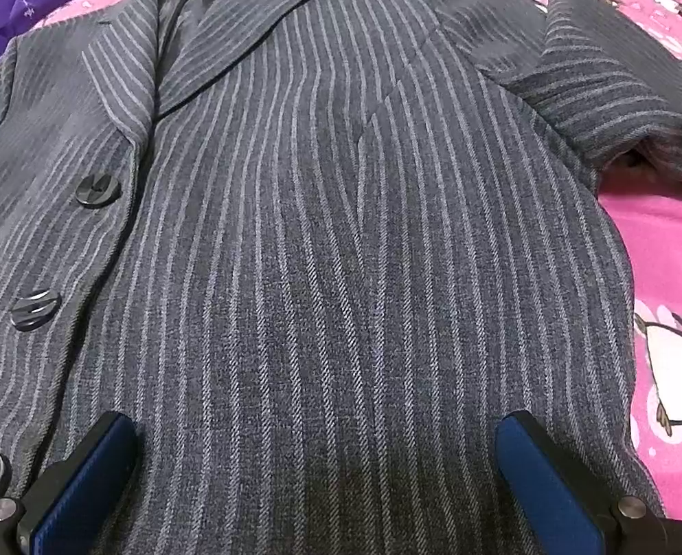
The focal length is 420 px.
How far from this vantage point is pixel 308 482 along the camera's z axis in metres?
0.09

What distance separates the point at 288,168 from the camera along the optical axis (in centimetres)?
15.4

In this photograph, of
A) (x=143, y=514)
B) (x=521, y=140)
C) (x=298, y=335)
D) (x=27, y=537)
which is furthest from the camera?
(x=521, y=140)

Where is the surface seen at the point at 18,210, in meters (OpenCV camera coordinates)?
(-0.154, -0.035, 0.159)

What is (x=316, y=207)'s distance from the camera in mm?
141

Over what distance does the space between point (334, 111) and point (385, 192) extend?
2.16 inches

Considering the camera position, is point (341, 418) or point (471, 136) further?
point (471, 136)

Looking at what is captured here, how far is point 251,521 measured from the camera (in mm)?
86

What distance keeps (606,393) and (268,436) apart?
3.66 inches

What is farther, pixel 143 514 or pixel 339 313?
pixel 339 313

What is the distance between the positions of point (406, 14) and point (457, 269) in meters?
0.17

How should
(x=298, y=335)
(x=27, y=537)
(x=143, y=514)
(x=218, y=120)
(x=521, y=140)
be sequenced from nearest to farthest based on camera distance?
(x=27, y=537) < (x=143, y=514) < (x=298, y=335) < (x=521, y=140) < (x=218, y=120)

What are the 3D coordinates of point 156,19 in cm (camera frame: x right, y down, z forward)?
(-12.9, -19.0, 24.6)

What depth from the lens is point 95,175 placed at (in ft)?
0.54

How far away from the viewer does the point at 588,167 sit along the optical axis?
0.14 meters

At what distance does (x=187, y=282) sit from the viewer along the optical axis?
0.417ft

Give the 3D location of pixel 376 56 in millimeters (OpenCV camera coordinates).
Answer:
(19, -111, 193)

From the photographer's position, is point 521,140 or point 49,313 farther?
point 521,140

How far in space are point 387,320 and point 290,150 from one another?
0.08 metres

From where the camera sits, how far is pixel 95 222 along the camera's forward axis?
0.482 ft

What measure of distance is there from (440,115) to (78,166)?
0.540ft

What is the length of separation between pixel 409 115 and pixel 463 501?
14.0 cm

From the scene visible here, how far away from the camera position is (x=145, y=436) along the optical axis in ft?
0.32
